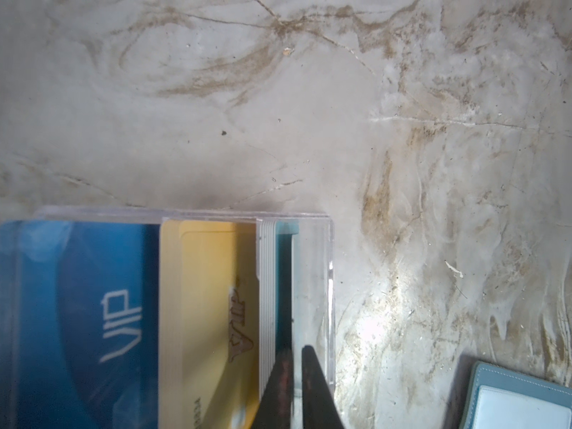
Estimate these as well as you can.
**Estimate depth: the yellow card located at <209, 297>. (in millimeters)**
The yellow card located at <209, 297> sits about 90 millimeters away.

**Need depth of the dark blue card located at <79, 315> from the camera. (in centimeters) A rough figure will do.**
7 centimeters, roughly.

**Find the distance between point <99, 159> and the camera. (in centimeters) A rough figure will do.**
14 centimeters.

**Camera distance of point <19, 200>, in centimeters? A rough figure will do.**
About 13 centimeters.

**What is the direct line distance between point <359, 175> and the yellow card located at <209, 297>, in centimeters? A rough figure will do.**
Somewhere around 12 centimeters.

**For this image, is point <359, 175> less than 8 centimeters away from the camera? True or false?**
false

